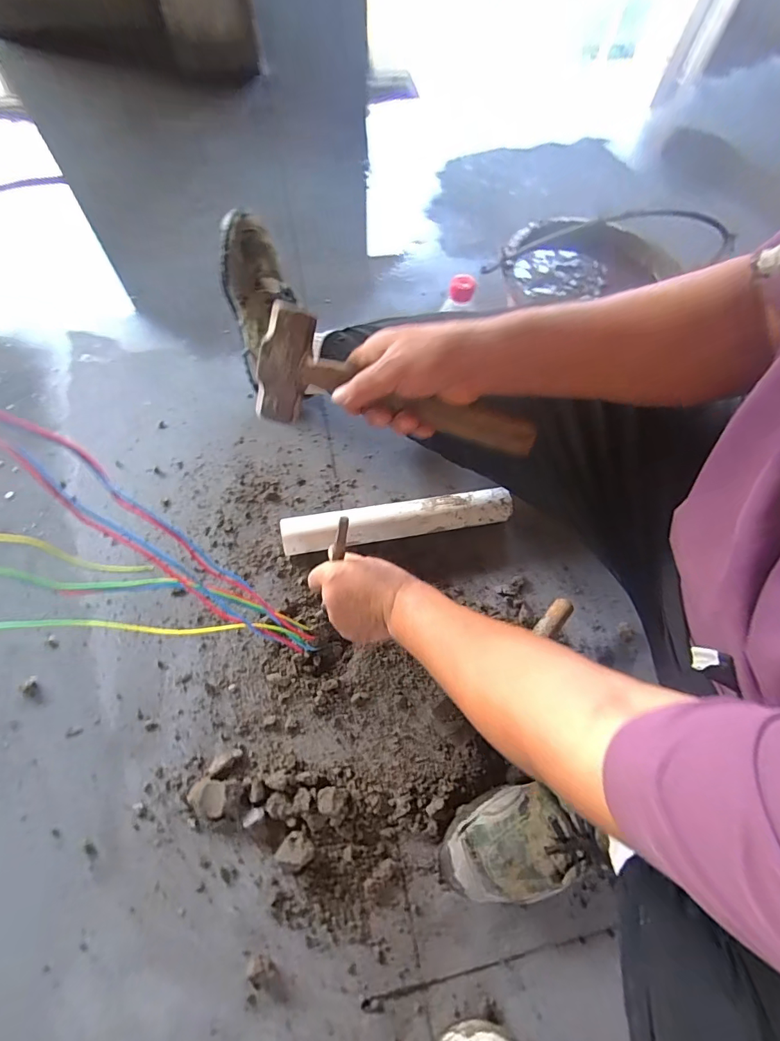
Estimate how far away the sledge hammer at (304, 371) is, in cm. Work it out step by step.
Edges: (268, 325), (529, 454)
Real size across the view: about 26.7 cm
Apparent size = sqrt((529 - 268)^2 + (454 - 325)^2) = 291 px
Focal length: about 450 px
Depth = focal length * real size / apparent size = 450 * 26.7 / 291 = 41.3 cm
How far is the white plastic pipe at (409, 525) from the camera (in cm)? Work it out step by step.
Edges: (280, 539), (512, 501)
Real size across the view: about 34.3 cm
Apparent size = sqrt((512 - 280)^2 + (539 - 501)^2) = 235 px
Depth = focal length * real size / apparent size = 450 * 34.3 / 235 = 65.7 cm
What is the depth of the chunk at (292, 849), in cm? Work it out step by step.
Edges: (309, 838), (282, 867)
Real size across the view: about 4.3 cm
Apparent size = sqrt((309 - 282)^2 + (867 - 838)^2) = 40 px
Depth = focal length * real size / apparent size = 450 * 4.3 / 40 = 48.4 cm
